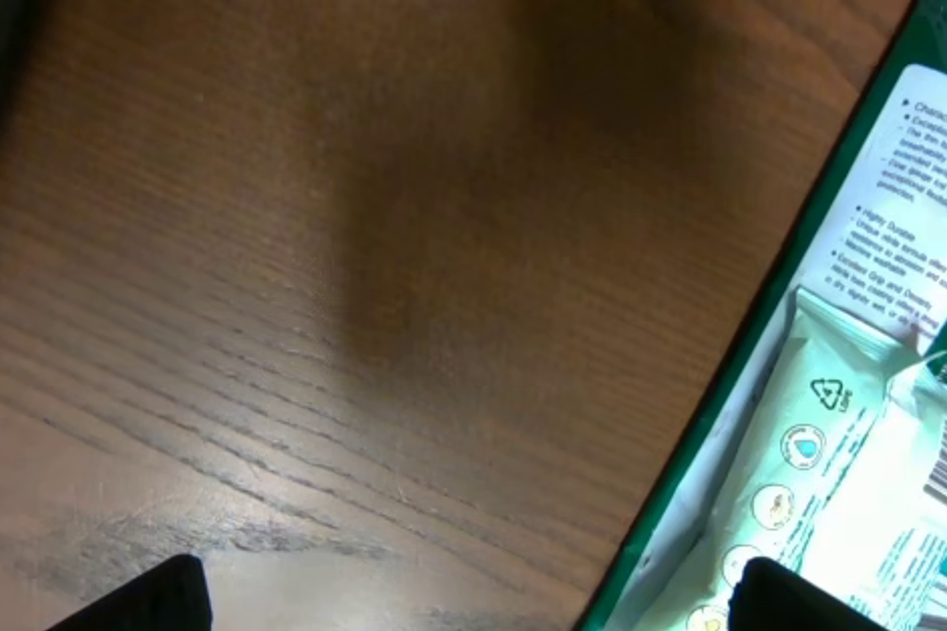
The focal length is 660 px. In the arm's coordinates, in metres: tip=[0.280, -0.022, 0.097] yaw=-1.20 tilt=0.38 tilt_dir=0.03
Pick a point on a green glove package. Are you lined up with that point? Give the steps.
Green glove package: pixel (945, 250)
Going straight down, the gripper lands at: (416, 437)
Error right in the picture ≈ 0.159 m
Error up in the picture ≈ 0.059 m
Picture right, in the arm's axes = (cos(yaw), sin(yaw)) = (cos(-1.20), sin(-1.20)) = (0.362, -0.932)
Picture up, in the arm's axes = (-sin(yaw), cos(yaw)) = (0.932, 0.362)
Move = error right × picture right + error up × picture up = 0.159 × (0.362, -0.932) + 0.059 × (0.932, 0.362) = (0.113, -0.127) m
New position = tip + move = (0.280, -0.022) + (0.113, -0.127) = (0.393, -0.149) m
Length of the move = √(0.113² + (-0.127)²) = 0.170 m
Lined up (within 0.02 m)? 0.170 ≥ 0.02, so no
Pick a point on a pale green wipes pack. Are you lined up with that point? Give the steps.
Pale green wipes pack: pixel (873, 459)
Going straight down, the gripper lands at: (416, 437)
Error right in the picture ≈ 0.128 m
Error up in the picture ≈ -0.002 m
Picture right, in the arm's axes = (cos(yaw), sin(yaw)) = (cos(-1.20), sin(-1.20)) = (0.362, -0.932)
Picture up, in the arm's axes = (-sin(yaw), cos(yaw)) = (0.932, 0.362)
Move = error right × picture right + error up × picture up = 0.128 × (0.362, -0.932) + (-0.002) × (0.932, 0.362) = (0.044, -0.120) m
New position = tip + move = (0.280, -0.022) + (0.044, -0.120) = (0.324, -0.142) m
Length of the move = √(0.044² + (-0.120)²) = 0.128 m
Lined up (within 0.02 m)? 0.128 ≥ 0.02, so no
